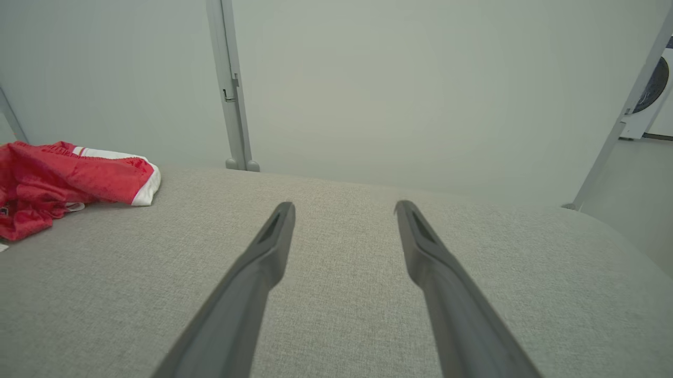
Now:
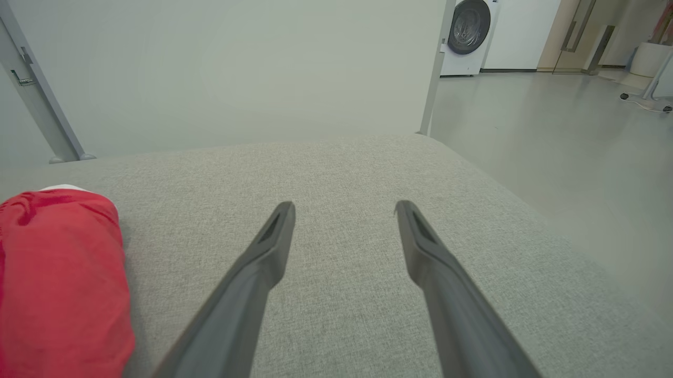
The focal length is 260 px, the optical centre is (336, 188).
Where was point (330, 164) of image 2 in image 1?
[496, 235]
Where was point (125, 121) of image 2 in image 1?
[288, 141]
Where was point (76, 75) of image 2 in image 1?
[264, 100]
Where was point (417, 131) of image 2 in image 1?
[567, 204]
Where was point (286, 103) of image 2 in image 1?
[428, 149]
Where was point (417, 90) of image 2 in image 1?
[582, 158]
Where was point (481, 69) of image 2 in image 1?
[645, 134]
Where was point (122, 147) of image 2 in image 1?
[279, 161]
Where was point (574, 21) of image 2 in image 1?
out of view
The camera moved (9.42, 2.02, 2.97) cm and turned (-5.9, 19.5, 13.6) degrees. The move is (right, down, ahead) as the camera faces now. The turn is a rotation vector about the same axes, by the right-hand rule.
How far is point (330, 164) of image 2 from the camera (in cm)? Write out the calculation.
Same point in image 1: (496, 235)
Lens distortion: small
Without the rotation = (496, 235) rotated by (5.9, -19.5, -13.6) degrees = (394, 180)
Disparity in x = 394 − 330 = 64 px
Pixels from centre = 394 − 336 = 58 px
Depth = (focal length × move right − pixels from centre × move ahead) / disparity = (260 × 9.42 − 58 × 2.97) / 64 = (2449.2 − 172.26) / 64 = 2276.94 / 64 = 35.6 cm
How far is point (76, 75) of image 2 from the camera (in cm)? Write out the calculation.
Same point in image 1: (264, 100)
Lens distortion: too large to triangulate
Depth by eye ≈ 53.1 cm
